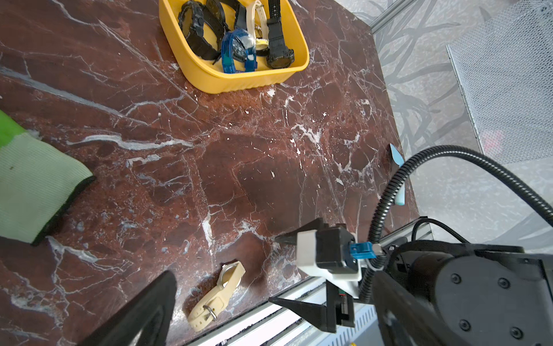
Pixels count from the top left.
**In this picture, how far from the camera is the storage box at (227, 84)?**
0.286 meters.

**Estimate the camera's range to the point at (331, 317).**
0.199 meters.

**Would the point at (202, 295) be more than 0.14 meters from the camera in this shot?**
Yes.

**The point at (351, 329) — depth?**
0.377 meters.

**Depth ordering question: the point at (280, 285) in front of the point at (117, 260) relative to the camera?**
No.

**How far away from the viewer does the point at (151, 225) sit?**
0.233 meters.

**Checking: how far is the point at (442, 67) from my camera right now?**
0.652 meters.

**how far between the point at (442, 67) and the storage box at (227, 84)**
0.762 meters.

